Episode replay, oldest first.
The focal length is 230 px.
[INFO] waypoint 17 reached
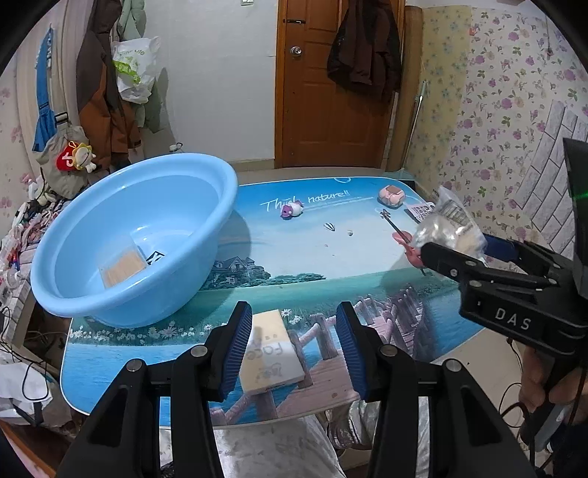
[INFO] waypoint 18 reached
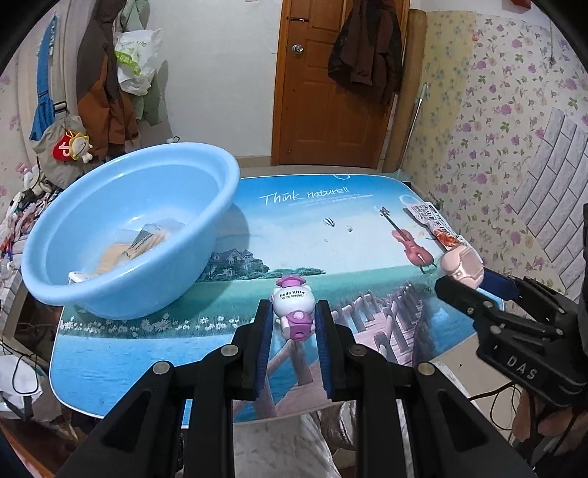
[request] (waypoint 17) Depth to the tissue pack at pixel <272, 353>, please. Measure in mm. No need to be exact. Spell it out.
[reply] one hundred fifty-eight millimetres
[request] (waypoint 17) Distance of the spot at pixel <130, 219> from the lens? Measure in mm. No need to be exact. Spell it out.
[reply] two hundred seventy-one millimetres
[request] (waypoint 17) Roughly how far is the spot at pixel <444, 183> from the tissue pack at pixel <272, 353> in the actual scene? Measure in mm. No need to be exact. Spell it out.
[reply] one thousand five hundred eleven millimetres
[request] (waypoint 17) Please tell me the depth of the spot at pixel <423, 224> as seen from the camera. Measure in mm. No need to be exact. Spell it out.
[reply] one hundred fifty-seven millimetres
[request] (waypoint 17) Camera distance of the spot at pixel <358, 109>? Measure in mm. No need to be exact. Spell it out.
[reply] one thousand four hundred fifty-two millimetres
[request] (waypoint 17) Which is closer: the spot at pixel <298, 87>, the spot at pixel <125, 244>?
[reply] the spot at pixel <125, 244>
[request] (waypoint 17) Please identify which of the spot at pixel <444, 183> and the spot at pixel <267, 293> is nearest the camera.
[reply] the spot at pixel <267, 293>
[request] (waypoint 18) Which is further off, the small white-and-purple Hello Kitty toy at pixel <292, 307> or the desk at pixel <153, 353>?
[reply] the desk
